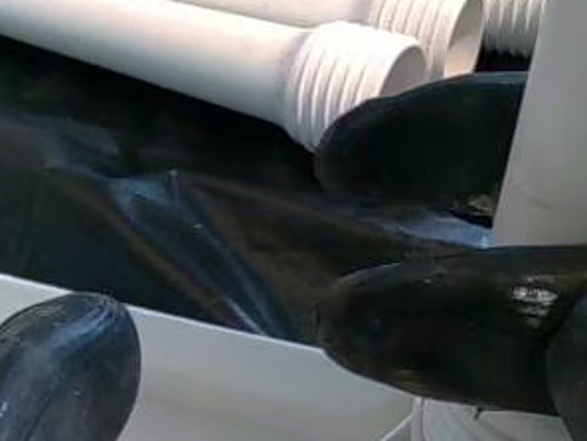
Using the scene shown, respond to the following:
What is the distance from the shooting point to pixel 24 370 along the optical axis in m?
0.076

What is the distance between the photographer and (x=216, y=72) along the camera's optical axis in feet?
1.019

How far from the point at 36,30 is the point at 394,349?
0.295 metres

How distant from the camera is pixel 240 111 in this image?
321 millimetres

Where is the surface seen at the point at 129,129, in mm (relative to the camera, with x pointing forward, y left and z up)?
(326, 66, 36)

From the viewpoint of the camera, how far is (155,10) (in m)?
0.325

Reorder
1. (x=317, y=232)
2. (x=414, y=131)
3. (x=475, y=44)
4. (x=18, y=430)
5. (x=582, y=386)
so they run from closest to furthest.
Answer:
(x=18, y=430), (x=582, y=386), (x=414, y=131), (x=317, y=232), (x=475, y=44)

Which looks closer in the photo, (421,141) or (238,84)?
(421,141)

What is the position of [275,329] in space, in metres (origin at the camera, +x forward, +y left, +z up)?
(0.230, 0.005, -0.031)

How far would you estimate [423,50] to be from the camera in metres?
0.308

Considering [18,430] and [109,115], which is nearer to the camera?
[18,430]

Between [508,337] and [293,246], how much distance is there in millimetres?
144

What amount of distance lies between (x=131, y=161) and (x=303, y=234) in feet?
0.269

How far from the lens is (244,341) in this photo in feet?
0.666

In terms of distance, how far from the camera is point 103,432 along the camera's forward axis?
3.63 inches

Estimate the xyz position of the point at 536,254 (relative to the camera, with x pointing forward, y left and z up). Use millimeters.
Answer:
(115, -35, -5)

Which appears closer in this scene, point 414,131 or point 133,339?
point 133,339

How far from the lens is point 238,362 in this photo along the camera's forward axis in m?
0.205

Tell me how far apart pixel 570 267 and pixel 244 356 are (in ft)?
0.358

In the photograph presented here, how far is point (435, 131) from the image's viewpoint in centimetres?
16.9

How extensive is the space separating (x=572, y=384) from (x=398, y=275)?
1.14 inches

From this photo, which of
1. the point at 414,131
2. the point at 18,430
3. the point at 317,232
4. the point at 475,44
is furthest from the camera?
the point at 475,44
